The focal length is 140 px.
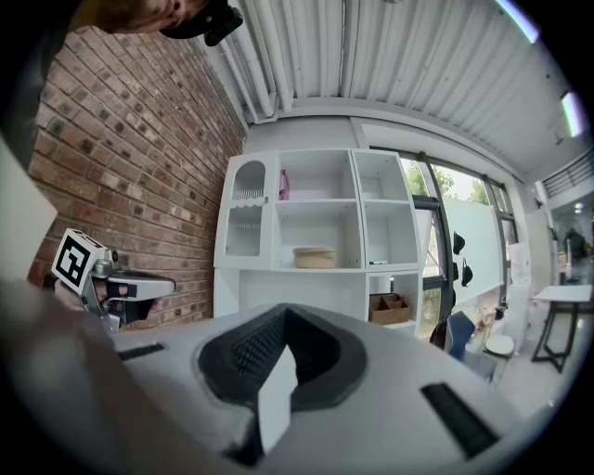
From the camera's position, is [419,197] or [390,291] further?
[419,197]

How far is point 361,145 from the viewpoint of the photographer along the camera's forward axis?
3.374 feet

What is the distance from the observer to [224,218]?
2.162 ft

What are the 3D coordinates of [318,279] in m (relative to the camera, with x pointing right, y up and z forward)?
(0.166, -0.280, 0.879)

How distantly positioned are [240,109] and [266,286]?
5.017 ft

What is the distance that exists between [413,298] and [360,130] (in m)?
1.419

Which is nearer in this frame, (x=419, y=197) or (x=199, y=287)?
(x=199, y=287)

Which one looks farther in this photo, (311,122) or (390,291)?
(311,122)

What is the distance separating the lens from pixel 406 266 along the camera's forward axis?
525mm

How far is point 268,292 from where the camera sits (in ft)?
2.945

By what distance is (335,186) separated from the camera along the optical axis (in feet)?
2.949

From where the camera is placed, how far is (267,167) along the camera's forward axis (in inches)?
26.88

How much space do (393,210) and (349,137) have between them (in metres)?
0.852

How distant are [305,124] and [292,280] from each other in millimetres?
1406

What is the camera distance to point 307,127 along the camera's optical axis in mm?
1137

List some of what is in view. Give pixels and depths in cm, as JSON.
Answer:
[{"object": "tissue pack", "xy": [316, 257], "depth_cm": 62.6}]

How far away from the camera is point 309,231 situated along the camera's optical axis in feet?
2.822

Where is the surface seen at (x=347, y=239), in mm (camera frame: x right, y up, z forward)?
(318, -19, 787)
